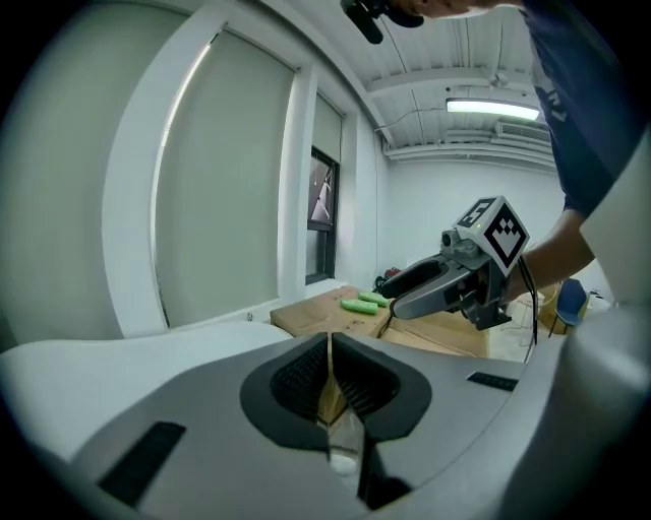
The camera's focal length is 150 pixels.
| distance the surface at column 402, row 233 to the surface at column 398, row 237 (m) | 0.1 |
| estimated 3D distance, the surface at column 435, row 160 to the surface at column 316, row 201 (m) | 2.5 |
| line length the surface at column 270, row 218 to the surface at column 460, row 197 (m) | 3.1 |
| the surface at column 316, row 201 distance from lens (m) | 1.7 |
| far object the surface at column 435, row 160 vs the surface at column 258, row 291 | surface at column 435, row 160 |
| nearer item, the surface at column 270, row 218 vs the surface at column 398, row 237 | surface at column 270, row 218 |
| the surface at column 460, row 197 depth from viewpoint (m) | 2.2 |
